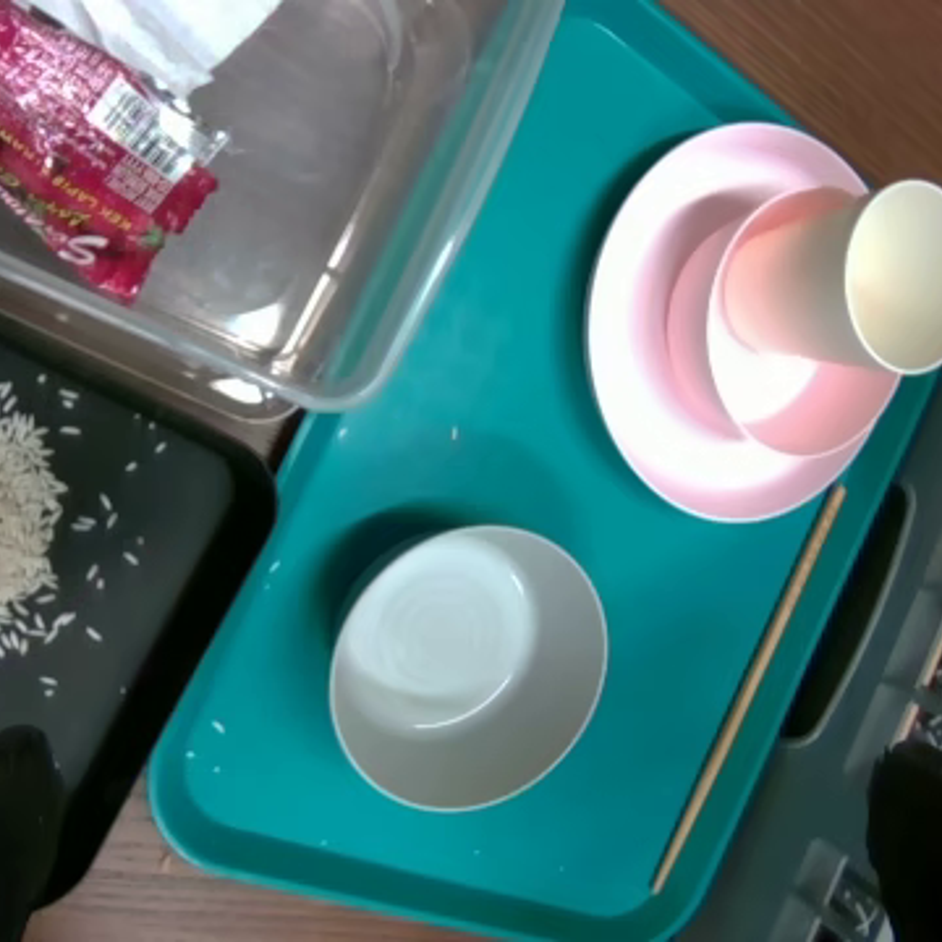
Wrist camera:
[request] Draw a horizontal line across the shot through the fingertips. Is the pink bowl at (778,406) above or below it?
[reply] The pink bowl at (778,406) appears above the fingertips in the shot.
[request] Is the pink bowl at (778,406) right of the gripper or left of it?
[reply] Right, that's it.
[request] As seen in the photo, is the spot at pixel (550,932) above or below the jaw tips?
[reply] In the photo, the spot at pixel (550,932) is below the jaw tips.
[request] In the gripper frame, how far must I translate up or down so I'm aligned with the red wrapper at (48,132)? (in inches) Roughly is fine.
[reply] Go 2 inches up.
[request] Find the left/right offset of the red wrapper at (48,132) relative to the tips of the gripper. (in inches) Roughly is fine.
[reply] 5 inches left or so.
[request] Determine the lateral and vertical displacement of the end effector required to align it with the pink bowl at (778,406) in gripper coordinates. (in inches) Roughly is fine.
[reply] It's 6 inches right and 3 inches down.
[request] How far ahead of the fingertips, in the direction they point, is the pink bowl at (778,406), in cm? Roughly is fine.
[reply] About 31 centimeters.
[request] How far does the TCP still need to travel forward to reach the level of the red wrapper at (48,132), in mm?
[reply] Looks like 202 millimeters.
